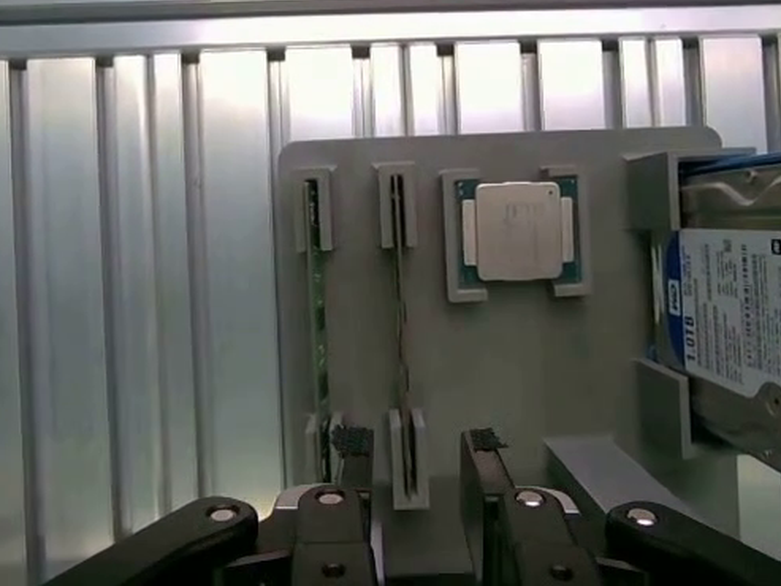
the square silver processor chip seen at (517, 213), width
Tell me briefly. The breadth of the square silver processor chip seen at (517, 213) is about 1.5 inches.
what is distance of the square silver processor chip seen at (517, 213) to the camera
Tell me briefly. Measured from the camera, the square silver processor chip seen at (517, 213) is 10.8 inches away.
